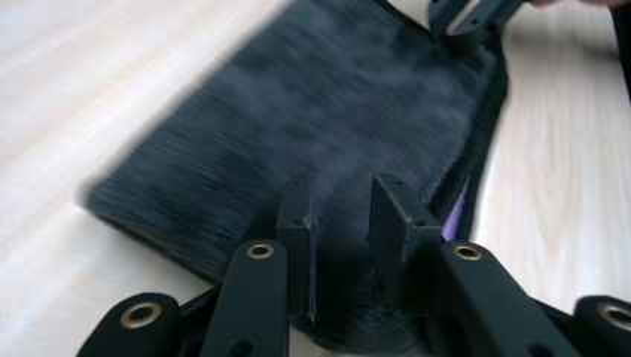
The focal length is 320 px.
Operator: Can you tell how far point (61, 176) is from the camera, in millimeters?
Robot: 140
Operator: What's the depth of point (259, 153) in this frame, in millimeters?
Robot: 151
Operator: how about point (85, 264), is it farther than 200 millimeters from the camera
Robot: No
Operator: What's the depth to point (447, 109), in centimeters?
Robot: 21
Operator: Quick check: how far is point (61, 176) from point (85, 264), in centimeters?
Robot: 4
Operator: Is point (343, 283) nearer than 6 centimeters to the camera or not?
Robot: No
